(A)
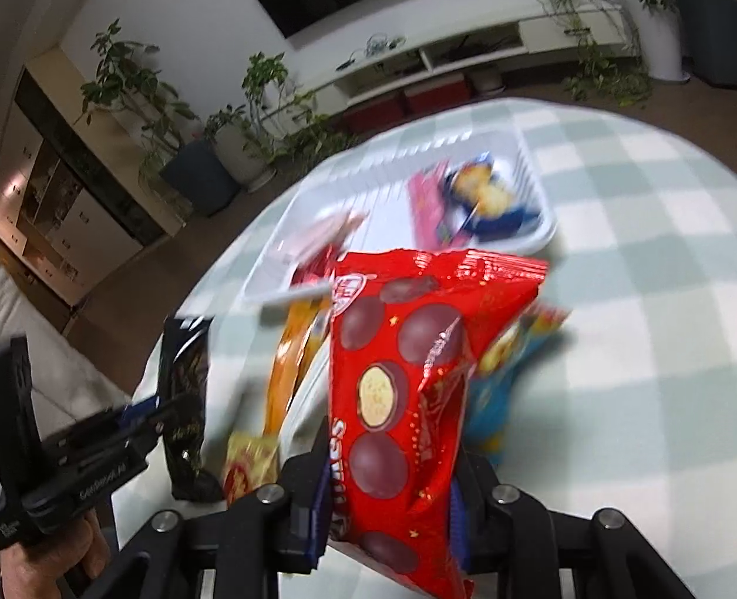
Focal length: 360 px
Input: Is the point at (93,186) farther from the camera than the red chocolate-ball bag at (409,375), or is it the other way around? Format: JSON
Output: {"result": "point at (93,186)"}
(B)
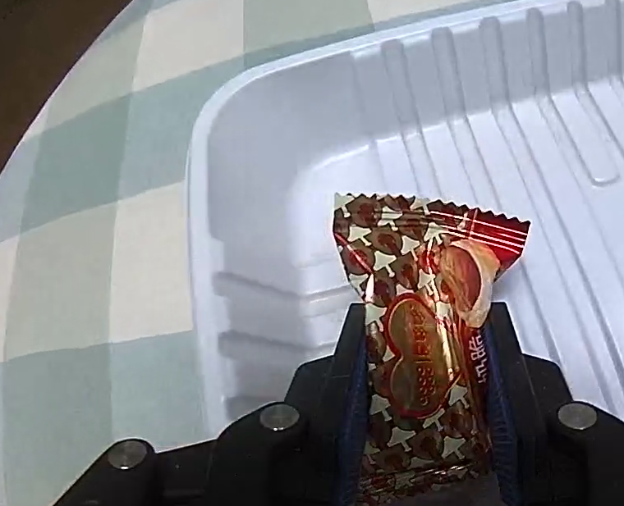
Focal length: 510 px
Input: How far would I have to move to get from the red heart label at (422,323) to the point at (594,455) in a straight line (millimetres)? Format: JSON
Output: {"result_mm": 49}
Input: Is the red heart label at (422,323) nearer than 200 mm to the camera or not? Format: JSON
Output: {"result": true}
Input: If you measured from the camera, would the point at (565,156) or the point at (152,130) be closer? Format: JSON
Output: {"result": "point at (565,156)"}
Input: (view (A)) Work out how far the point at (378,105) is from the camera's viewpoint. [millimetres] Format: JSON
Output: {"result_mm": 1821}
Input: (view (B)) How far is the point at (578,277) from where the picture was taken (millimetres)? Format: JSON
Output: {"result_mm": 124}
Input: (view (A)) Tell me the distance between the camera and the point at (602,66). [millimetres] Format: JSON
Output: {"result_mm": 1126}
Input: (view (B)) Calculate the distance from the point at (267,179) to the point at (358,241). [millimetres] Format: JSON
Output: {"result_mm": 50}
